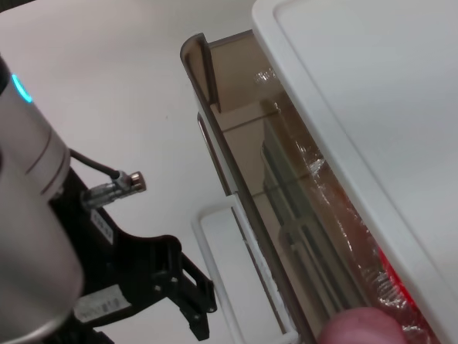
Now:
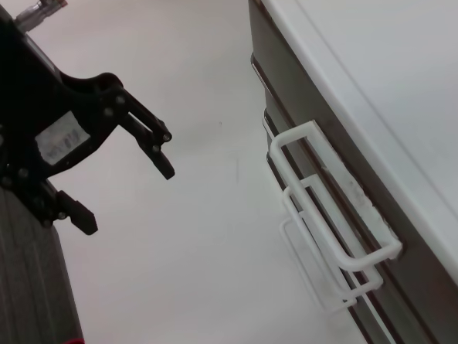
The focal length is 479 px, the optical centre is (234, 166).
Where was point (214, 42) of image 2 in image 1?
hidden
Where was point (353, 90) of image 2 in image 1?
[351, 151]
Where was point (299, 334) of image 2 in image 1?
out of view
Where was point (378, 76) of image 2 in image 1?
[375, 137]
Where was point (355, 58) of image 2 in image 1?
[354, 118]
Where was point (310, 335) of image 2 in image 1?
out of view
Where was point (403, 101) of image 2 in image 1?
[399, 164]
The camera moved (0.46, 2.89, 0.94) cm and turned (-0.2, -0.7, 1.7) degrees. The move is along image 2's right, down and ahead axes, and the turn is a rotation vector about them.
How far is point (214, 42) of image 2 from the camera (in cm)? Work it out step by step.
Same point in image 1: hidden, so can't triangulate
Estimated depth: about 62.6 cm
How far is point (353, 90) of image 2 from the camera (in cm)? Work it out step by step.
Same point in image 1: (351, 151)
Lens distortion: small
With the camera's turn undone = (351, 151) rotated by (0.2, 0.7, -1.7) degrees = (357, 146)
Parallax in y = 146 - 90 = 56 px
Pixels from centre = 146 - 166 = -20 px
Depth = (focal length * move down - pixels from centre * move ahead) / parallax = (479 * 2.89 - (-20) * 0.94) / 56 = (1384.31 - (-18.8)) / 56 = 1403.11 / 56 = 25.1 cm
